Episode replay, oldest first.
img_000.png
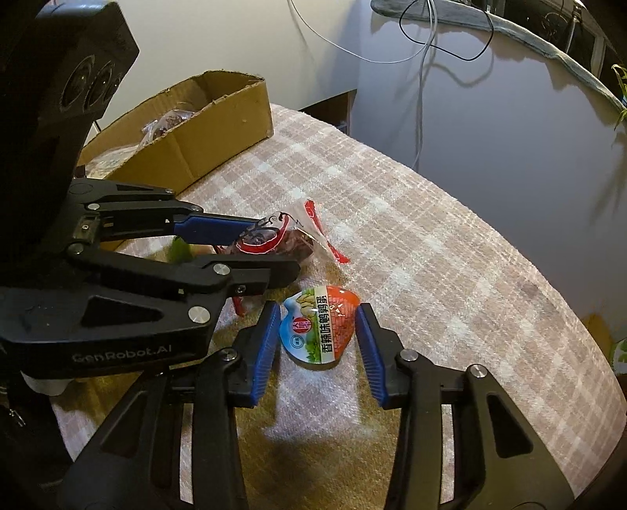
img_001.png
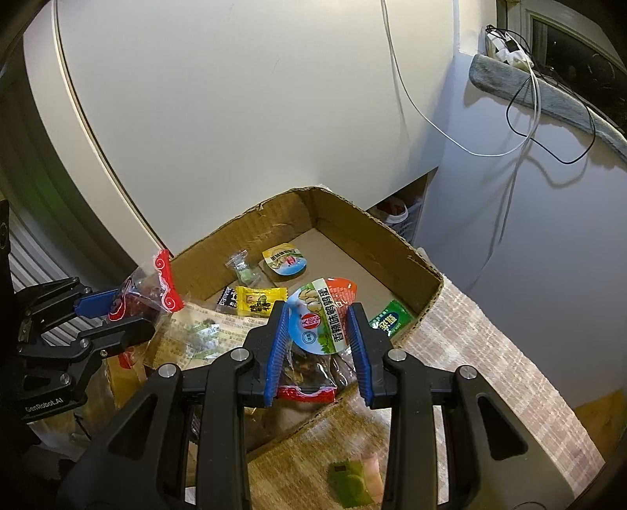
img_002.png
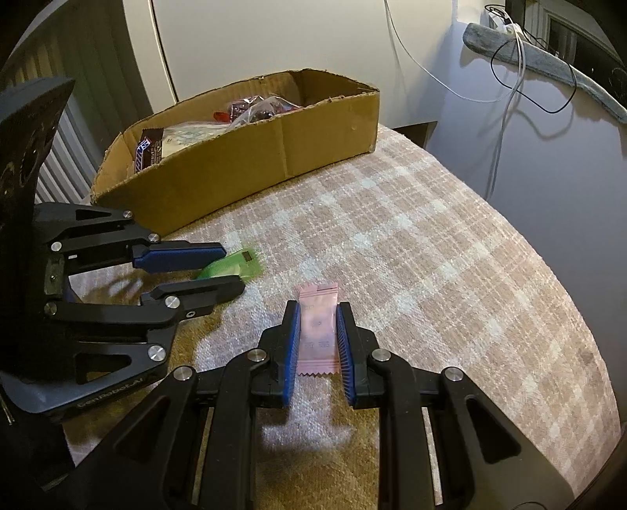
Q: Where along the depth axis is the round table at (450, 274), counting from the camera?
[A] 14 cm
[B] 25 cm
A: [A] 14 cm
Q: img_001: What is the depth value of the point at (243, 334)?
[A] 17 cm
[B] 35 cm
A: [A] 17 cm
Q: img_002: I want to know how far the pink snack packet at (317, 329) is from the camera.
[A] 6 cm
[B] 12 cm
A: [B] 12 cm
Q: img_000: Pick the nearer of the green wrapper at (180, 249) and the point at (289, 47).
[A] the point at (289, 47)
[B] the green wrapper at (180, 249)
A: [B] the green wrapper at (180, 249)
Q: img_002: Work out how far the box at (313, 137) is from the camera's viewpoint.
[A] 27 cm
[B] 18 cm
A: [B] 18 cm
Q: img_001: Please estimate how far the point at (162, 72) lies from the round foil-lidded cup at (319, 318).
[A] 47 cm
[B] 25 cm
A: [B] 25 cm
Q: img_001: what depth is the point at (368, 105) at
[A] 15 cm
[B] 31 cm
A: [B] 31 cm
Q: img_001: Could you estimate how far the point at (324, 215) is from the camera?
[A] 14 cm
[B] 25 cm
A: [B] 25 cm
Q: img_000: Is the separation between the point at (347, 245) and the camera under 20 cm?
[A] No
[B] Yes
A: [B] Yes
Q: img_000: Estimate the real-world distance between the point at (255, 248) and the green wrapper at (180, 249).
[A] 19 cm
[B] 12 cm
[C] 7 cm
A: [C] 7 cm
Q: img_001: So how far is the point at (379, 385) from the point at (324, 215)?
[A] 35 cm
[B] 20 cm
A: [B] 20 cm
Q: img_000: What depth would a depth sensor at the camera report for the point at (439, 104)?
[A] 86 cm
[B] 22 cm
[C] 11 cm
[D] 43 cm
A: [D] 43 cm
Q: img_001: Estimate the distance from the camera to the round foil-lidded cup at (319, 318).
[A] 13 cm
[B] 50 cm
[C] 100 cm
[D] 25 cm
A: [A] 13 cm
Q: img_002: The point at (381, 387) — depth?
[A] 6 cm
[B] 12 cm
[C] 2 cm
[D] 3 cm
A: [A] 6 cm
